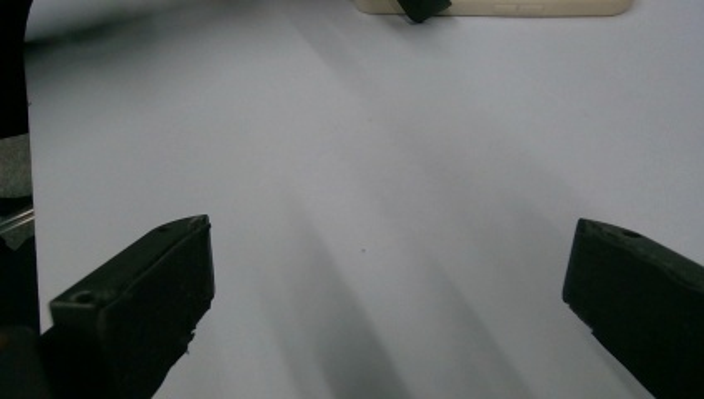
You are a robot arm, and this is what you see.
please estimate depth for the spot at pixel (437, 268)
about 14.2 centimeters

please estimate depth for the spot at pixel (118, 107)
about 22.8 centimeters

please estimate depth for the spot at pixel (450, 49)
about 21.0 centimeters

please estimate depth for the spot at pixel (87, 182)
about 19.6 centimeters

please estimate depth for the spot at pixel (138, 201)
about 18.3 centimeters

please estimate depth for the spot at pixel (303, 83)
about 21.3 centimeters

